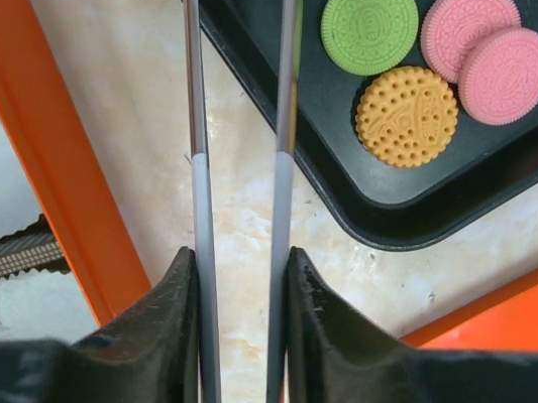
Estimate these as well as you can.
How much is the width of one of the cookies? (Unit: meters) Digits only.
Answer: 0.049
